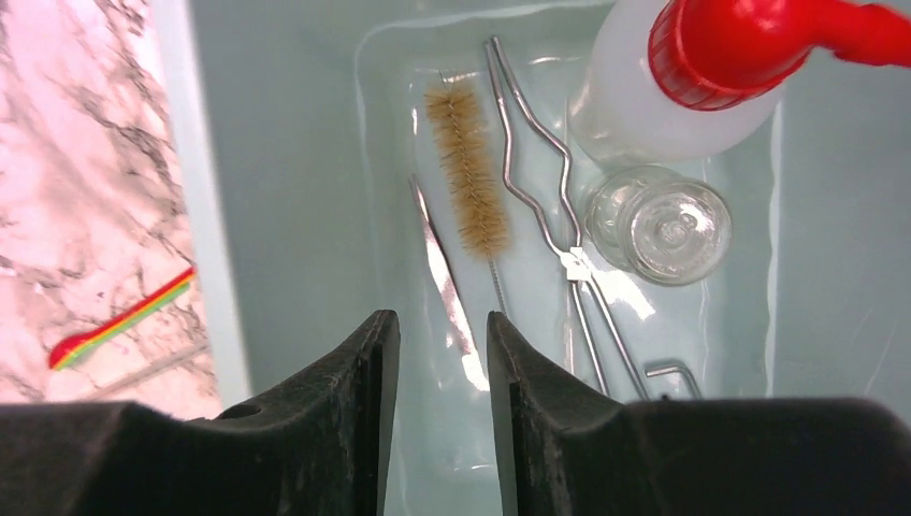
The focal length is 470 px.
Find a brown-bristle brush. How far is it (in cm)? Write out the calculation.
Position in the image: (450, 99)
Endpoints: (450, 200), (497, 187)
Span in pixels = √((497 - 450)² + (200 - 187)²) = 49 px
Actual span ≈ 2.6 cm
Distance = focal length · actual span / span in pixels = 470 · 2.6 / 49 = 24.9 cm
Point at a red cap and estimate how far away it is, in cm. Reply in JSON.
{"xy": [728, 45], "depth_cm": 10.0}
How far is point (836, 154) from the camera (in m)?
0.202
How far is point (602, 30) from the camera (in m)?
0.149
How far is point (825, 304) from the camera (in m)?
0.216
